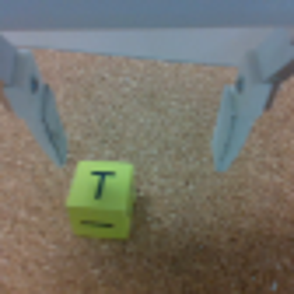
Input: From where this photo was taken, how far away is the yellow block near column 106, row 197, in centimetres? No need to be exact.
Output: Close to 21 cm.
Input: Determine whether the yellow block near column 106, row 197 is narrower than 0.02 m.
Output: No.
